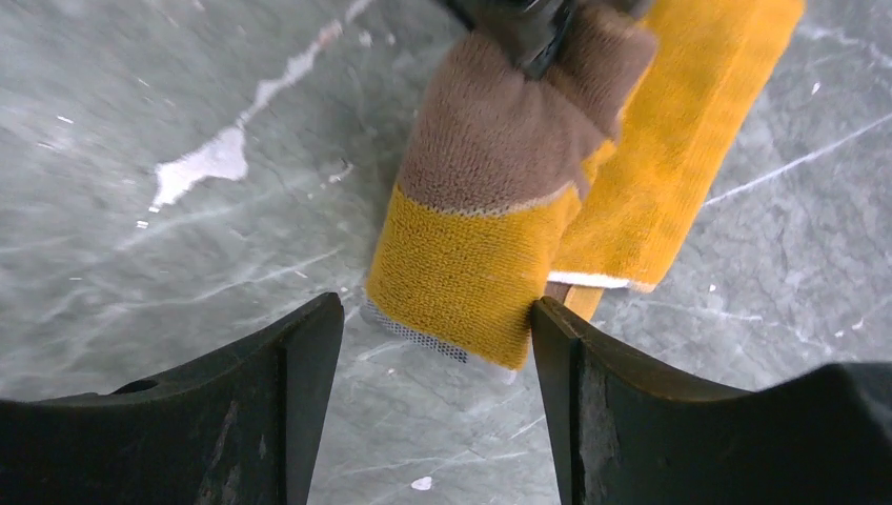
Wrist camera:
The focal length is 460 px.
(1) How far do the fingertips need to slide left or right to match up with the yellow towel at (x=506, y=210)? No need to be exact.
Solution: 1 in to the right
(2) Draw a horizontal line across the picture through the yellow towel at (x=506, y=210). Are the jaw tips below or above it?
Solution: below
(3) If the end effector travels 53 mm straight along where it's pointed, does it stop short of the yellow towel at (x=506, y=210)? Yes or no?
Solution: no
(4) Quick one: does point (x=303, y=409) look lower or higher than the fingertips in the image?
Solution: lower
